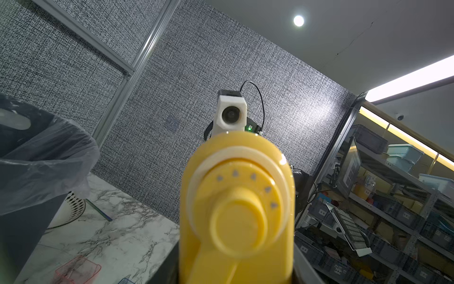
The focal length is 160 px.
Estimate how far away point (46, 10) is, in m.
0.39
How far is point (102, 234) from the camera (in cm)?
45.0
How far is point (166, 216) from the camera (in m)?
0.75
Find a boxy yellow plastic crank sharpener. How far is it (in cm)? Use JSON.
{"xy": [237, 198], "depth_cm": 5.7}
